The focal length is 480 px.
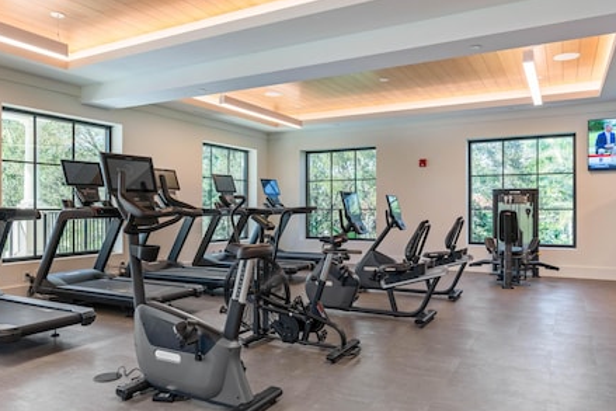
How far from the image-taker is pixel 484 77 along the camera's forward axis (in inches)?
276

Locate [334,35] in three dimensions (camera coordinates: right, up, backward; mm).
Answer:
(264, 1683, -4725)

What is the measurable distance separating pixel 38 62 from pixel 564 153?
8142mm

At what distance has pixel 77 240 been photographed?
712 cm

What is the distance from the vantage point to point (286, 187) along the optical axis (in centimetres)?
1081

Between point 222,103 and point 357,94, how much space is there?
2264 mm

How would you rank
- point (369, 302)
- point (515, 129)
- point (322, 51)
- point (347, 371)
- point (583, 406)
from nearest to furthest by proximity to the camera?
point (583, 406)
point (347, 371)
point (322, 51)
point (369, 302)
point (515, 129)

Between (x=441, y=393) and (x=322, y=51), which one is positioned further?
(x=322, y=51)

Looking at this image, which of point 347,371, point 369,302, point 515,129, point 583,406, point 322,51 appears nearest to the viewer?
point 583,406

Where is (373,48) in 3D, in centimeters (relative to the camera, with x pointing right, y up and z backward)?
(64, 151, -459)

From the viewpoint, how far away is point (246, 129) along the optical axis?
10.1 m

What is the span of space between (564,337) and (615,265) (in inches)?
172

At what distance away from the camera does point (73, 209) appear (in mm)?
5445

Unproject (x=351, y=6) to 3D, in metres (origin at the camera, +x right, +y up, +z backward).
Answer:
(0.36, 1.66, -3.98)

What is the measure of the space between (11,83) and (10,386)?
424cm

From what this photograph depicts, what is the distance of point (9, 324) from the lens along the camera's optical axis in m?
3.93

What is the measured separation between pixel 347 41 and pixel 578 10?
1997 millimetres

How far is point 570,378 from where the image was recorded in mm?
3364

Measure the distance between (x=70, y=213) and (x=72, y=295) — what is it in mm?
953

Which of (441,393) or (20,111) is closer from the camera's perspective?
(441,393)

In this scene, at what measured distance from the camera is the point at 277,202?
345 inches

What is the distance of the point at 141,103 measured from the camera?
669 centimetres

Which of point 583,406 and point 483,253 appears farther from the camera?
point 483,253
